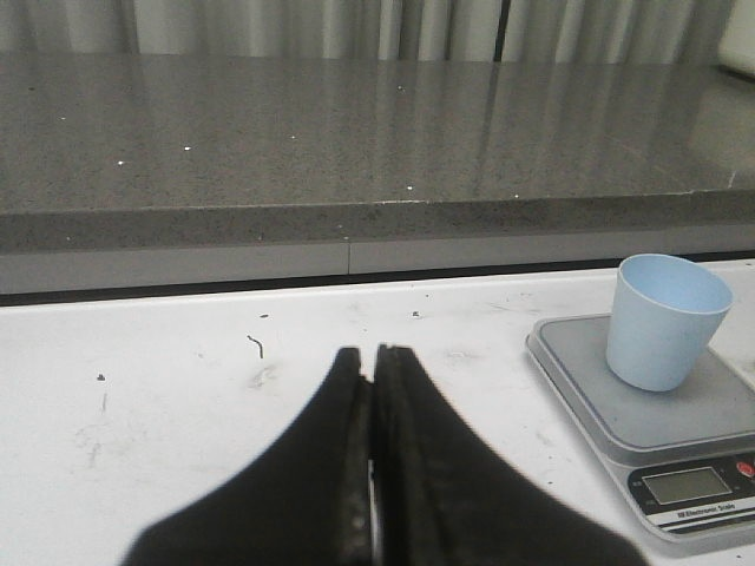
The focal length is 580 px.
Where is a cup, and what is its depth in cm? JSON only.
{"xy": [664, 348], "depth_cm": 40.3}
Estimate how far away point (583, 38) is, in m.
1.204
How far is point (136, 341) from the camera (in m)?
0.509
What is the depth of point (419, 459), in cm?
7.7
